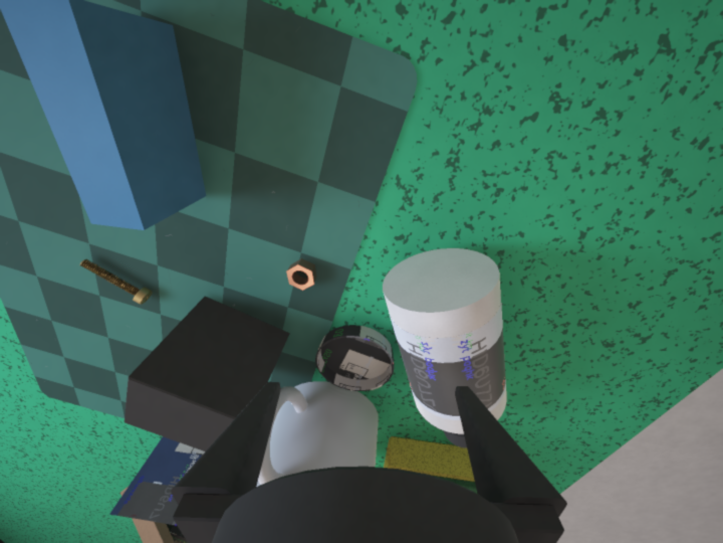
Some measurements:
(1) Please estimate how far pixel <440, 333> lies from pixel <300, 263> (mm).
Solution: 93 millimeters
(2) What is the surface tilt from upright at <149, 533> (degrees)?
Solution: 60 deg
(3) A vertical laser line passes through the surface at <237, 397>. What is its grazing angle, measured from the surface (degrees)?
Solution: 0 deg
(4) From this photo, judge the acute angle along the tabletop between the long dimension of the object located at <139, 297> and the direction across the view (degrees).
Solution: 37 deg
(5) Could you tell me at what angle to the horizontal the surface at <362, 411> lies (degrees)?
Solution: 90 deg
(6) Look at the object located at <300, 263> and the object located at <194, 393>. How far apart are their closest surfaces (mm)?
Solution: 48 millimeters
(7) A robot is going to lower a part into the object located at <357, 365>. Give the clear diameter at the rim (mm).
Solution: 55 millimeters
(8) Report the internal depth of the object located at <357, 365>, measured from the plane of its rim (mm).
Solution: 9 millimeters
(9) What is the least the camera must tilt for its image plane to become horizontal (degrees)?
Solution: 32 deg
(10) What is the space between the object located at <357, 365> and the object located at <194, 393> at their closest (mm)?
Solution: 23 millimeters
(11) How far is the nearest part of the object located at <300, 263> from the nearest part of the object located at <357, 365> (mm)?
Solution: 41 millimeters
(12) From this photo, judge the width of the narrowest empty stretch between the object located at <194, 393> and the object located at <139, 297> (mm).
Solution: 35 millimeters
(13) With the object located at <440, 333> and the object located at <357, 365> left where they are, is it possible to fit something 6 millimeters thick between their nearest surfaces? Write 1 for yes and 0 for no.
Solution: 1
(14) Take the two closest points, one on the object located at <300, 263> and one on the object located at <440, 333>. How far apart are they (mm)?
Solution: 47 millimeters
